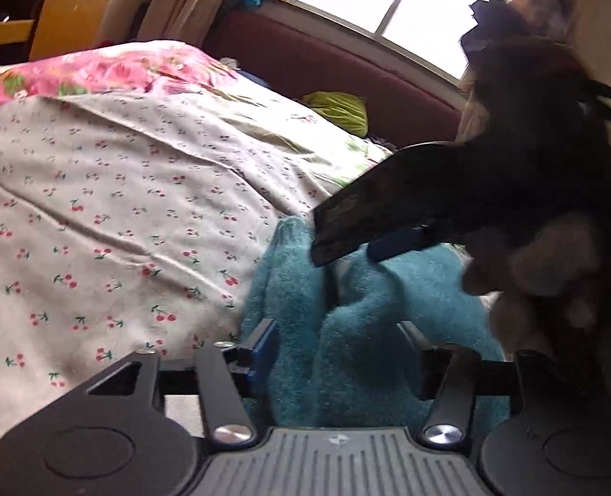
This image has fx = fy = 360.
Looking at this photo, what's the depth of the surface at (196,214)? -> approx. 33.9 cm
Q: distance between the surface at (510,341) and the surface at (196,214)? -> approx. 29.3 cm
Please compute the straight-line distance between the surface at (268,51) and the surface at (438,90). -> approx. 109.1 cm
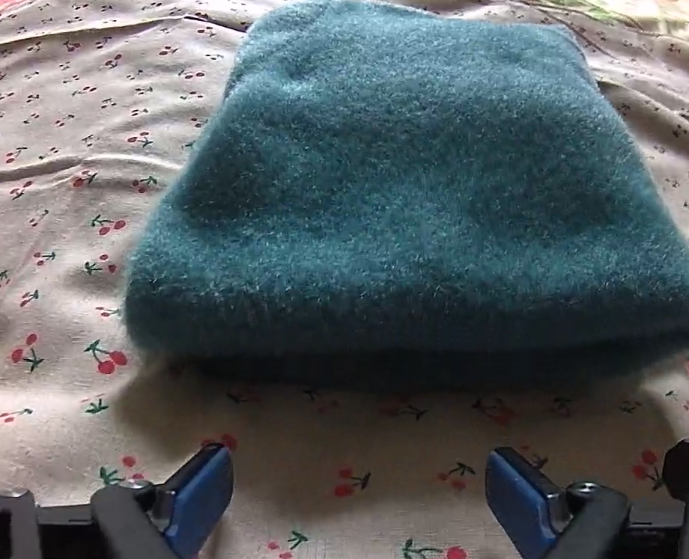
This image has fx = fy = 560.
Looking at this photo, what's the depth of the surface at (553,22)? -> approx. 51.1 cm
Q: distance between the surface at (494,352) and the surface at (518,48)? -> approx. 17.9 cm
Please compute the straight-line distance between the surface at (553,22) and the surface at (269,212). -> approx. 46.2 cm
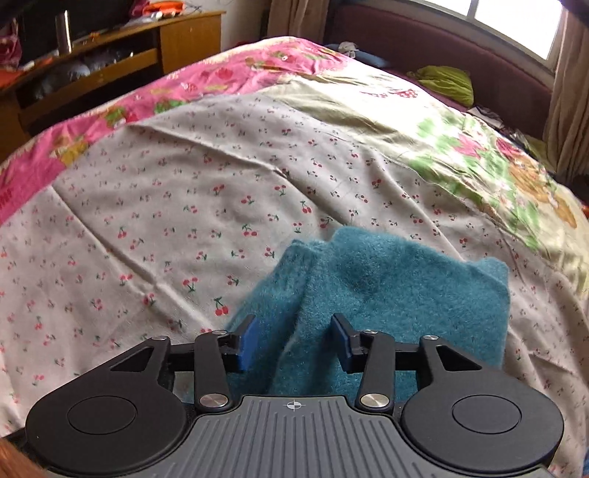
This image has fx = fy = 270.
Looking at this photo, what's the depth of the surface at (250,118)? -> approx. 39.8 cm
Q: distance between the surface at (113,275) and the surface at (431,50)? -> approx. 201.1 cm
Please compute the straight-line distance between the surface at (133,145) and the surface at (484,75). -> approx. 192.8 cm
